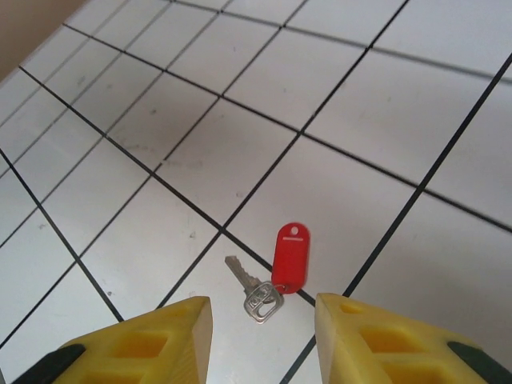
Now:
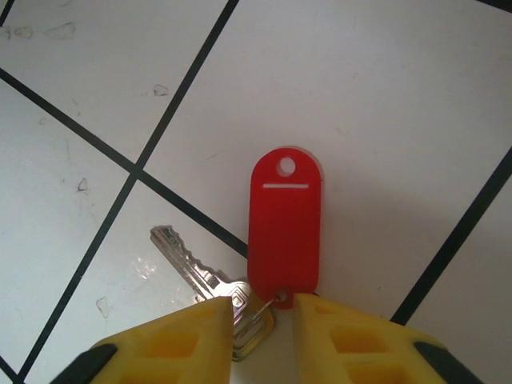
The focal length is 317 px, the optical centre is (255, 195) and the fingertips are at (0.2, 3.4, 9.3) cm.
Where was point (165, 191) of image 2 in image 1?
[235, 239]
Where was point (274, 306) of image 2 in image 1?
[282, 293]
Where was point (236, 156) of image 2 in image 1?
[271, 225]
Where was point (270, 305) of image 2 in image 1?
[280, 293]
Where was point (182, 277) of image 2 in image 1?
[239, 280]
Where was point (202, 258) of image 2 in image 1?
[249, 272]
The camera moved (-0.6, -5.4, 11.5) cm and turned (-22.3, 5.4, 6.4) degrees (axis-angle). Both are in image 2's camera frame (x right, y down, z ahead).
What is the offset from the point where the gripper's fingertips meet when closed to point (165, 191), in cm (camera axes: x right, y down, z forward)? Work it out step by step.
Same point in image 1: (235, 239)
Lens distortion: small
Corrected for the turn = (235, 239) rotated by (22.3, -5.4, -6.4) degrees = (202, 117)
Shift in y = 117 - 191 = -74 px
Pixels from centre = 117 - 195 = -78 px
Depth = (focal length * move down - pixels from centre * move ahead) / shift = (317 * (-5.4) - (-78) * 11.5) / (-74) = (-1711.8 - (-897)) / (-74) = -814.8 / (-74) = 11.0 cm
Right of the camera = (x - centre x) * depth / focal length = (165 - 255) * 11.0 / 317 = -3.1 cm
Down from the camera = (y - centre y) * depth / focal length = (191 - 195) * 11.0 / 317 = -0.1 cm
From the fingertips = (right, down, depth) - fingertips = (-3.1, -0.1, 11.0) - (0.2, 3.4, 9.3) = (-3.3, -3.5, 1.7) cm
Between the fingers? no
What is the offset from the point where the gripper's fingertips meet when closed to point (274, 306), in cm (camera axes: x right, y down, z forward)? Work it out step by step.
Same point in image 1: (282, 293)
Lens distortion: small
Corrected for the turn = (282, 293) rotated by (22.3, -5.4, -6.4) degrees = (255, 165)
Shift in y = 165 - 306 = -141 px
Pixels from centre = 165 - 195 = -30 px
Depth = (focal length * move down - pixels from centre * move ahead) / shift = (317 * (-5.4) - (-30) * 11.5) / (-141) = (-1711.8 - (-345)) / (-141) = -1366.8 / (-141) = 9.7 cm
Right of the camera = (x - centre x) * depth / focal length = (274 - 255) * 9.7 / 317 = 0.6 cm
Down from the camera = (y - centre y) * depth / focal length = (306 - 195) * 9.7 / 317 = 3.4 cm
From the fingertips = (right, down, depth) - fingertips = (0.6, 3.4, 9.7) - (0.2, 3.4, 9.3) = (0.4, 0.0, 0.4) cm
Between the fingers? yes
